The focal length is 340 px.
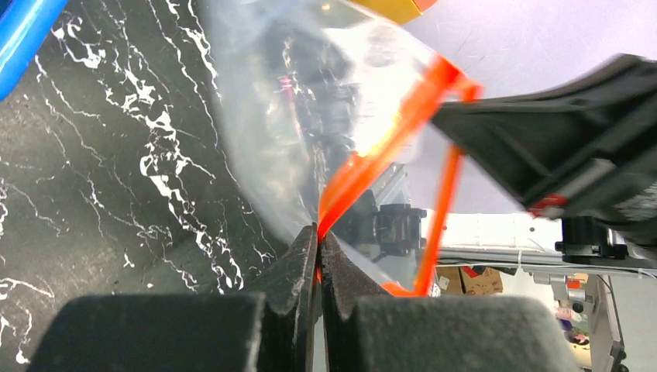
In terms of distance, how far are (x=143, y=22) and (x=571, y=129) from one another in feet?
1.31

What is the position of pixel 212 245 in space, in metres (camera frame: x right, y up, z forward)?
(-0.133, -0.068, 0.404)

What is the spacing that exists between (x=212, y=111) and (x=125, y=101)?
102 mm

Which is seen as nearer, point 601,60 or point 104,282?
point 104,282

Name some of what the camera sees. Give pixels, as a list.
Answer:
- zipper (364, 167)

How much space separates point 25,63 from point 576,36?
73.8 centimetres

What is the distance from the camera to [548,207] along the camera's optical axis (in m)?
0.20

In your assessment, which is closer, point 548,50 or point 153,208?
point 153,208

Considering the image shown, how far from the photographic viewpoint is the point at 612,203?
7.74 inches

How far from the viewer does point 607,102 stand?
177 millimetres

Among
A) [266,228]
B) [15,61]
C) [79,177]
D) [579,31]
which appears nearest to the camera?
[15,61]

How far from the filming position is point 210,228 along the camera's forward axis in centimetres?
40.4

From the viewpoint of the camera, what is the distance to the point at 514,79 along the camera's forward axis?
641 millimetres

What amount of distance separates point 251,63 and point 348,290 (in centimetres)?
45.0

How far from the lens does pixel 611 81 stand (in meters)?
0.19

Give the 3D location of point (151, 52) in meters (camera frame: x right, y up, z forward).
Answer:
(-0.185, 0.148, 0.358)

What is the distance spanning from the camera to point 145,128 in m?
0.35

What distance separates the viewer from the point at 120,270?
1.054 feet
